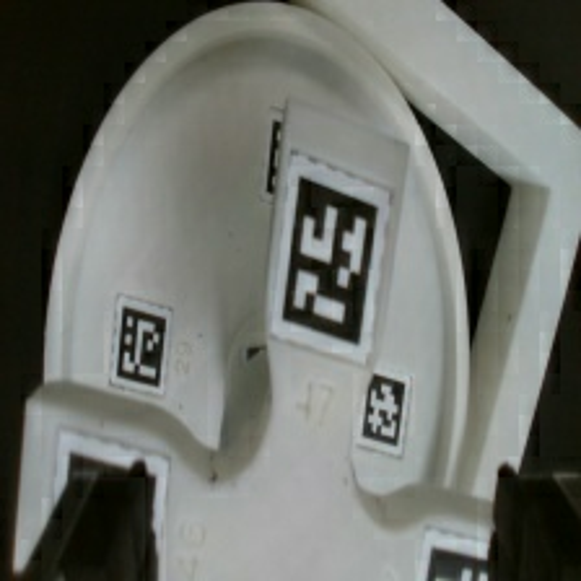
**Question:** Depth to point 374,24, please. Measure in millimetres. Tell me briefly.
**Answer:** The distance between the lens and point 374,24 is 182 mm.

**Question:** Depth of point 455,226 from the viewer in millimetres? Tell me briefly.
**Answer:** From the lens, point 455,226 is about 219 mm away.

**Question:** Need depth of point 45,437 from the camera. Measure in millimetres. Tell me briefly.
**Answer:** The z-distance from the camera to point 45,437 is 92 mm.

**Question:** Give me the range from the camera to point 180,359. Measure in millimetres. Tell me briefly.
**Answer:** Point 180,359 appears at a camera distance of 204 mm.

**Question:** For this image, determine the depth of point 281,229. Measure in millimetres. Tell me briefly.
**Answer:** From where the picture was taken, point 281,229 is about 96 mm away.

